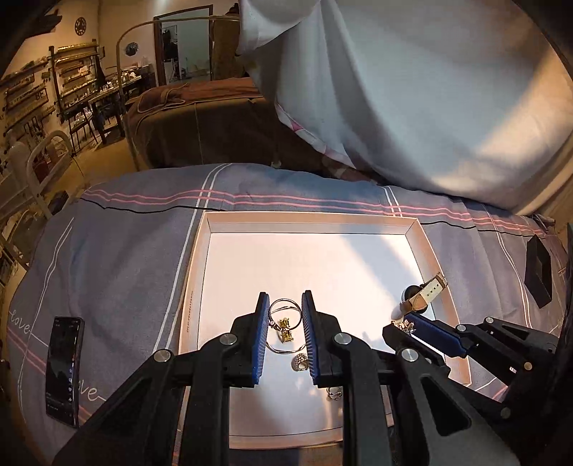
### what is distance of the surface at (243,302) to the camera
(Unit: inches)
8.9 inches

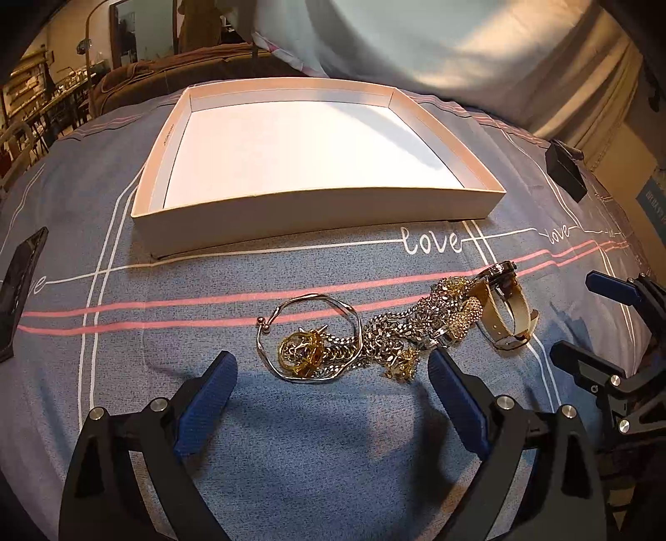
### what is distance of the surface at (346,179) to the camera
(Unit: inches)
8.0 inches

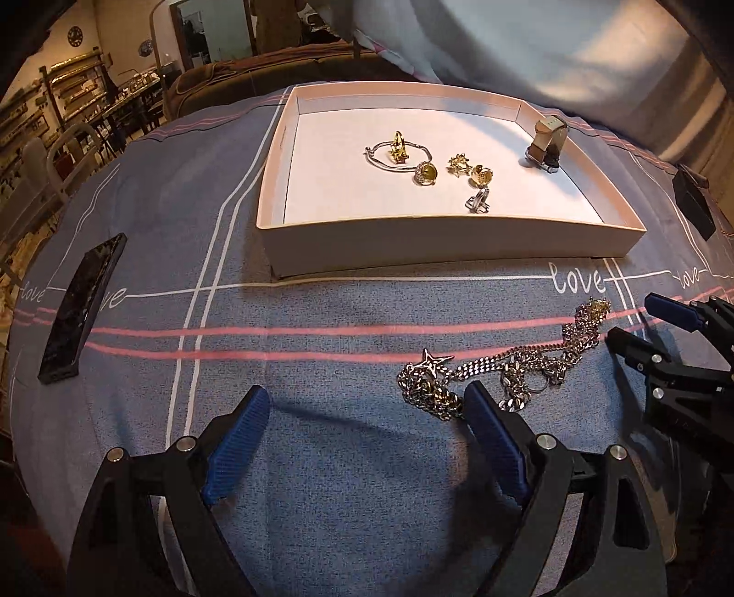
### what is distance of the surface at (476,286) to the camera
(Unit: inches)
6.0 inches

